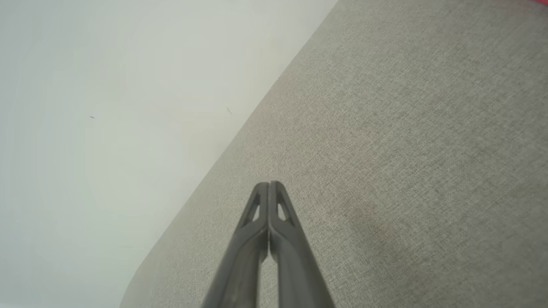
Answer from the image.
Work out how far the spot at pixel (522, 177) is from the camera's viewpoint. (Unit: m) 0.112 meters
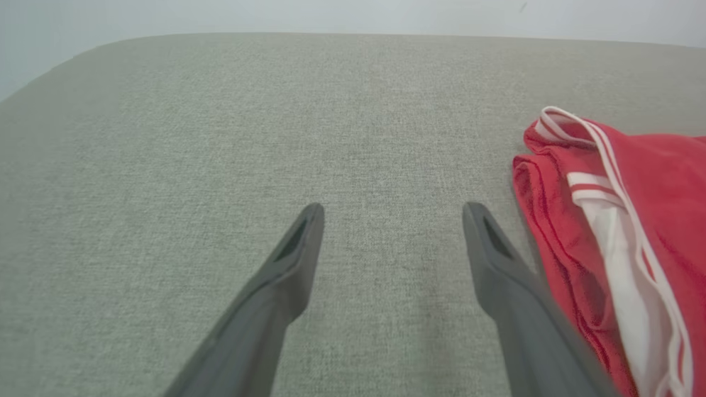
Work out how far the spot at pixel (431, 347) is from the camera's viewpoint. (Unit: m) 0.139 meters
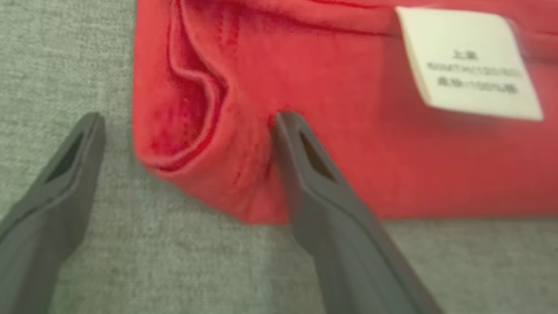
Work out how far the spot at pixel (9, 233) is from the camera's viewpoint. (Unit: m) 0.065 meters
